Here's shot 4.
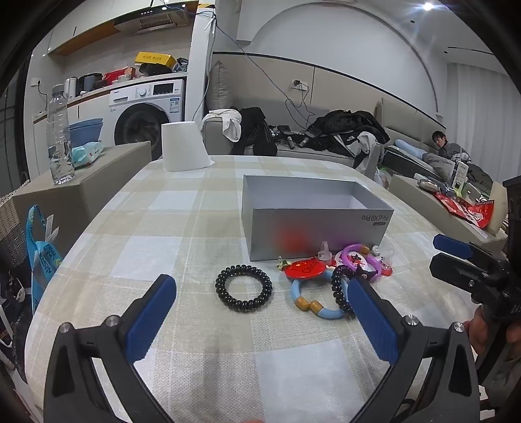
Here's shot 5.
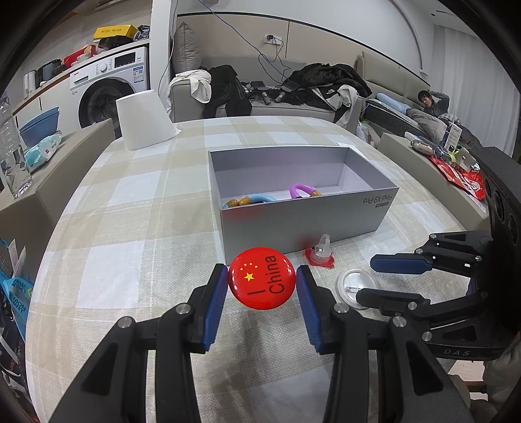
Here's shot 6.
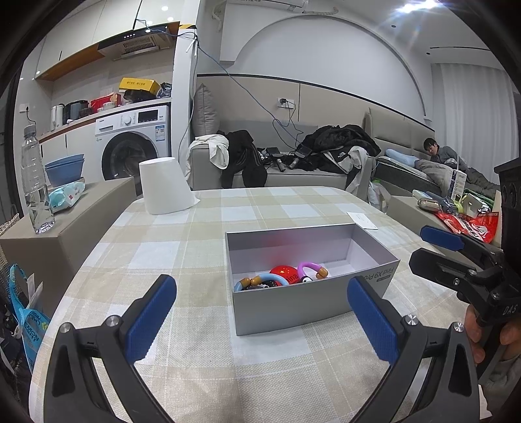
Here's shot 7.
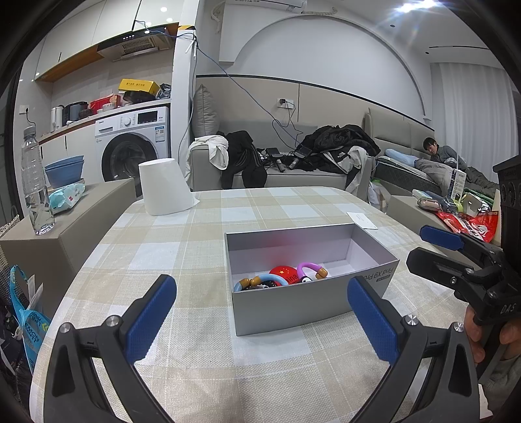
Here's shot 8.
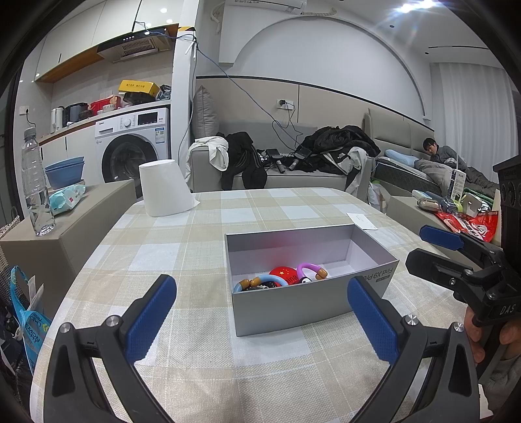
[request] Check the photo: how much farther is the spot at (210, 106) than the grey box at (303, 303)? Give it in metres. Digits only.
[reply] 1.098
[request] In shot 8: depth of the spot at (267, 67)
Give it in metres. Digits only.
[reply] 1.527
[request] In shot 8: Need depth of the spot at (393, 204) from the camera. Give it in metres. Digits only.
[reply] 0.472
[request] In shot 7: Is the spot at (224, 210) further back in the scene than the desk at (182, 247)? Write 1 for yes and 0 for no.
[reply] 1
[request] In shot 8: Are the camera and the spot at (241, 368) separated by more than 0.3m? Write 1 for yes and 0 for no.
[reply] 0
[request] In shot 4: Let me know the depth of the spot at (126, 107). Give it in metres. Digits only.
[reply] 1.004
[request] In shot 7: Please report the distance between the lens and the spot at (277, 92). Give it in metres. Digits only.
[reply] 1.644
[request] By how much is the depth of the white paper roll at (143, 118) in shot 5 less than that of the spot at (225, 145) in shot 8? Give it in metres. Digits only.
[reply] 0.864
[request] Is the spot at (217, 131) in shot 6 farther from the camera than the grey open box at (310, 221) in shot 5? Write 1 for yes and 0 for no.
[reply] 1
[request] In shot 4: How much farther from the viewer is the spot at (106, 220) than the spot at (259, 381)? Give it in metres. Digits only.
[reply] 0.141
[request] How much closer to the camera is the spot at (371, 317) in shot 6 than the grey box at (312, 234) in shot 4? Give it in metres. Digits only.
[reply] 0.134
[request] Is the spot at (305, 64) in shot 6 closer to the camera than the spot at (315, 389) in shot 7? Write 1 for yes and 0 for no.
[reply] 0
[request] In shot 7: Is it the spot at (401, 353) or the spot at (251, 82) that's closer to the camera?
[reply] spot at (401, 353)
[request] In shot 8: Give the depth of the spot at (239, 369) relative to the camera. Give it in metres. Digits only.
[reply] 0.139
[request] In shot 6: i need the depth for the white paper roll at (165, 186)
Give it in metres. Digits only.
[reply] 0.403
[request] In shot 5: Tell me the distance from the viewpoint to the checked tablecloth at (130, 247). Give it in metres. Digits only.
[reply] 0.173
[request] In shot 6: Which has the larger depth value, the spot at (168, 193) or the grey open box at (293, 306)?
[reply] spot at (168, 193)
